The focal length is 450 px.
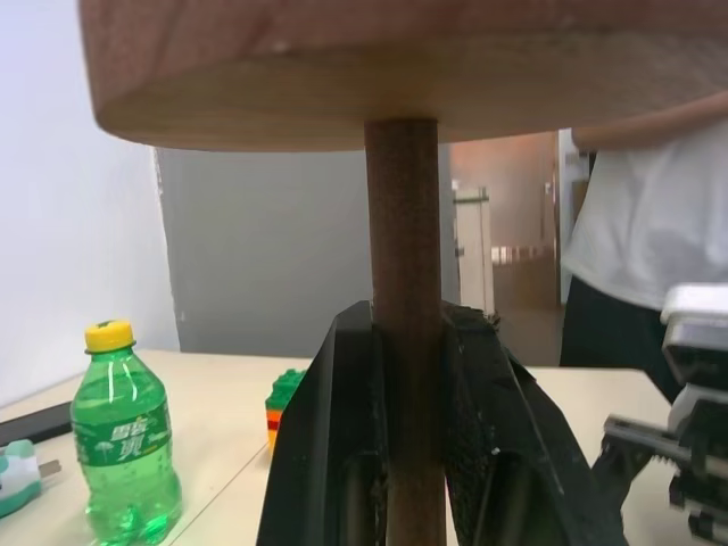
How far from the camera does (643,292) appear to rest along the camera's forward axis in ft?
2.310

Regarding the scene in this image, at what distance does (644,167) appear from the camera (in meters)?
0.694

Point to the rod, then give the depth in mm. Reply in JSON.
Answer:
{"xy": [402, 228], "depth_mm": 75}

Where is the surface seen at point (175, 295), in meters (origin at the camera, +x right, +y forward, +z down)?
(-0.368, 0.865, 0.032)

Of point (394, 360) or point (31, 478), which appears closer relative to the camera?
point (394, 360)

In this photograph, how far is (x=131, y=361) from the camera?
1.025ft

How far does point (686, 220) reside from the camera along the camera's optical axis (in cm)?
66.2

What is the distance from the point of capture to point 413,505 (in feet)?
0.272

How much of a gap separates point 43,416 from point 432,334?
60.9 centimetres

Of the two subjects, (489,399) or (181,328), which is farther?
(181,328)

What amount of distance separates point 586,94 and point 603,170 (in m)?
0.791

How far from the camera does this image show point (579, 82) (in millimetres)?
62

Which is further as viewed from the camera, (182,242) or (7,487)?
(182,242)

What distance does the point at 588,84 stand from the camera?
62mm

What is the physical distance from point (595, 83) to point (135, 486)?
0.351m

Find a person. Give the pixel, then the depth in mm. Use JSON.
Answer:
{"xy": [647, 215], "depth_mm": 691}

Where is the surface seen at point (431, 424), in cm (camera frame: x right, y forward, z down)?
(1.2, 7.9, 2.6)

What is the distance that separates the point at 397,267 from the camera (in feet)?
0.249

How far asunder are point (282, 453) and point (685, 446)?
0.652 ft
